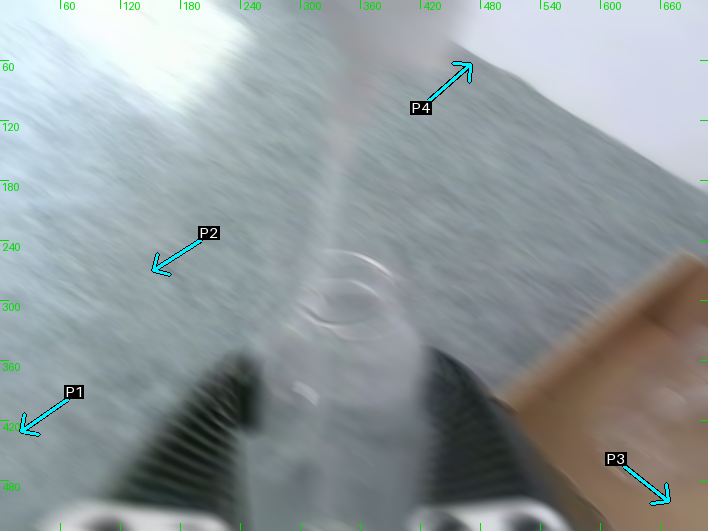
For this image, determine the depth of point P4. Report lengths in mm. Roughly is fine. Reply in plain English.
The distance between the camera and point P4 comes out to 432mm.
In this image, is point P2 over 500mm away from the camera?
No
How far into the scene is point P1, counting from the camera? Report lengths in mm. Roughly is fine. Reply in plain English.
In this image, the depth of point P1 is roughly 223mm.
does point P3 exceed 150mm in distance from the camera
Yes
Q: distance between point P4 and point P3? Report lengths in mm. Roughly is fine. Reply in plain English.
Measured in 3D, the distance from point P4 to point P3 is 351mm.
